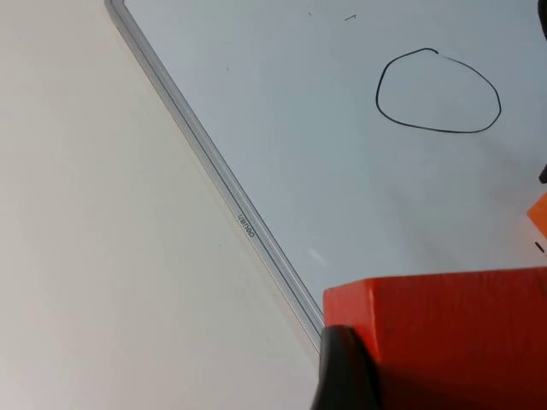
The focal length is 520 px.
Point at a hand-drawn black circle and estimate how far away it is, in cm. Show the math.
Location: (439, 90)
Edges: (379, 79), (501, 103)
Size in the image = sqrt((501 - 379)^2 + (103 - 79)^2) = 124 px
Actual size ≈ 10.8 cm
Distance = focal length * actual size / size in the image = 520 * 10.8 / 124 = 45.3 cm
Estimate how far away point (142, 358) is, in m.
0.379
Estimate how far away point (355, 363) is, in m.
0.093
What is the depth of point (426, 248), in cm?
40.7
